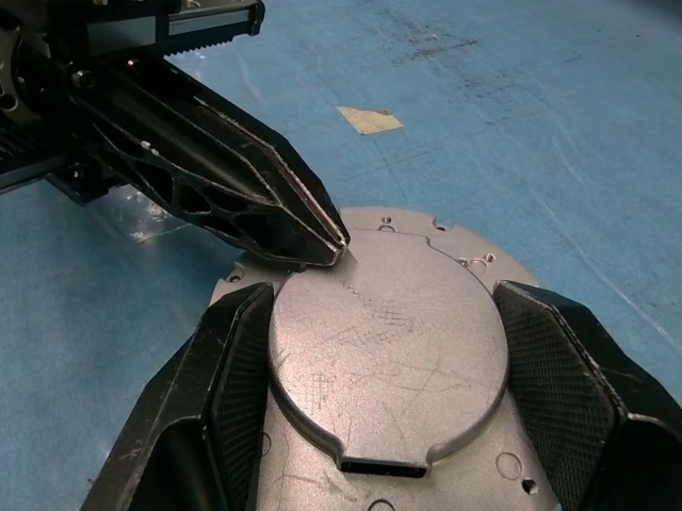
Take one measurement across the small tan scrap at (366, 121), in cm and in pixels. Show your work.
Actual size ≈ 3.1 cm
Edges: (346, 119), (403, 126)
Apparent size = √((403 − 346)² + (126 − 119)²) = 57 px
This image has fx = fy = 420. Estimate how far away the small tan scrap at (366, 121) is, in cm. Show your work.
Distance from the camera = focal length × actual size / apparent size = 420 × 3.1 / 57 = 22.8 cm
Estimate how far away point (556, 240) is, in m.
0.176
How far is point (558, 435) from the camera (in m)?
0.073
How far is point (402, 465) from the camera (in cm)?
7.4
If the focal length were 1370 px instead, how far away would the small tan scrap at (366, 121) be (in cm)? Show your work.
Distance from the camera = focal length × actual size / apparent size = 1370 × 3.1 / 57 = 74.5 cm
